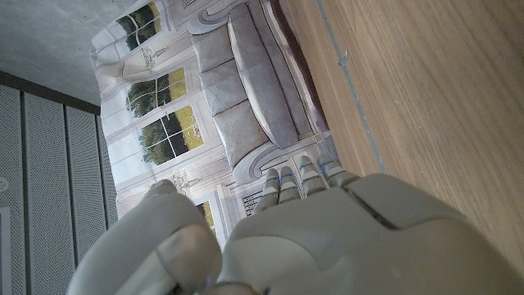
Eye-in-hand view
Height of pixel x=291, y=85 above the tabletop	2.8 in
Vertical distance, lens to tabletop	5.5 in
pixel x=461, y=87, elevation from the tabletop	0.0 in
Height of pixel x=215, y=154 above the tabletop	15.8 in
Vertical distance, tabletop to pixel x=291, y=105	3.6 in
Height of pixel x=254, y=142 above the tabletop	9.8 in
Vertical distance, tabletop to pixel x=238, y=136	11.9 in
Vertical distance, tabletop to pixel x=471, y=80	0.0 in
